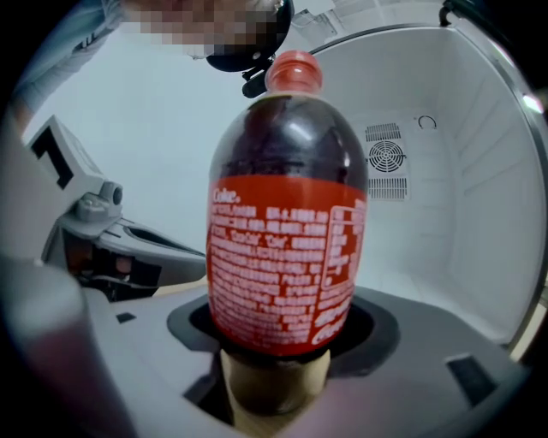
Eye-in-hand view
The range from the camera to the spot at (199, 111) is 426 mm.
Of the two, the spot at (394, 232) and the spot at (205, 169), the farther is the spot at (205, 169).
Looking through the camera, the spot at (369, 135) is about 258 mm away.
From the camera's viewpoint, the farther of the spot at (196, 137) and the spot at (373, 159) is the spot at (196, 137).
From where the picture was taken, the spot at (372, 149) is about 257 mm away.
